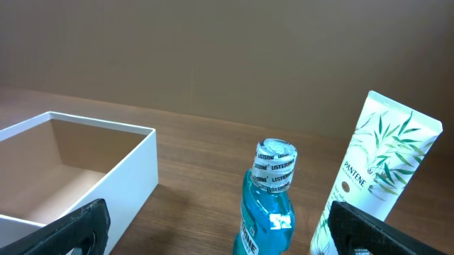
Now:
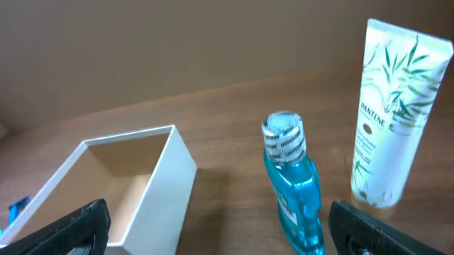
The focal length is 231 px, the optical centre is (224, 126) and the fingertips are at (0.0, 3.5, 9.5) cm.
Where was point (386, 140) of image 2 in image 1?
[362, 200]
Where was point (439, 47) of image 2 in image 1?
[431, 123]
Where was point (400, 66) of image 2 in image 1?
[391, 134]
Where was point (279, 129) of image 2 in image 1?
[275, 151]
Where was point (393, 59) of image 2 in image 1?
[385, 128]
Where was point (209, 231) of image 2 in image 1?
[150, 252]
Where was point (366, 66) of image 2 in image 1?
[358, 129]
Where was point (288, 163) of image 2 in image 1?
[270, 190]
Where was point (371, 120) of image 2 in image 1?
[351, 179]
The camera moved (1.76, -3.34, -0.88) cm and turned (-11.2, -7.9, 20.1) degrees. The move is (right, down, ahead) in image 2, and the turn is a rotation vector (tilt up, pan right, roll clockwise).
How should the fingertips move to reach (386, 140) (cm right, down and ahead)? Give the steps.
In image 1: (362, 200)
Lens distortion: small
With the camera's turn undone = (362, 200) rotated by (11.2, 7.9, -20.1) degrees = (416, 98)
Parallax in y = 98 − 140 = -42 px
Pixels from centre = 98 − 126 = -28 px
Depth = (focal length × move down − pixels from centre × move ahead) ÷ parallax = (231 × (-3.34) − (-28) × (-0.88)) ÷ (-42) = (-771.54 − 24.64) ÷ (-42) = -796.18 ÷ (-42) = 19.0 cm
Right of the camera = (x − centre x) × depth ÷ focal length = (386 − 224) × 19.0 ÷ 231 = 13.3 cm
Down from the camera = (y − centre y) × depth ÷ focal length = (140 − 126) × 19.0 ÷ 231 = 1.2 cm
Offset = (right, down, depth) − fingertips = (13.3, 1.2, 19.0) − (0.0, 3.5, 9.5) = (13.3, -2.3, 9.5) cm
Between the fingers? no
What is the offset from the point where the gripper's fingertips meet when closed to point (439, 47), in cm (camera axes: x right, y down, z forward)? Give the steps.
In image 1: (431, 123)
Lens distortion: small
With the camera's turn undone = (431, 123) rotated by (11.2, 7.9, -20.1) degrees = (486, -20)
Parallax in y = -20 − 47 = -67 px
Pixels from centre = -20 − 126 = -146 px
Depth = (focal length × move down − pixels from centre × move ahead) ÷ parallax = (231 × (-3.34) − (-146) × (-0.88)) ÷ (-67) = (-771.54 − 128.48) ÷ (-67) = -900.02 ÷ (-67) = 13.4 cm
Right of the camera ≈ 12.6 cm
Down from the camera ≈ -4.7 cm
Offset = (right, down, depth) − fingertips = (12.6, -4.7, 13.4) − (0.0, 3.5, 9.5) = (12.6, -8.2, 3.9) cm
Between the fingers? no
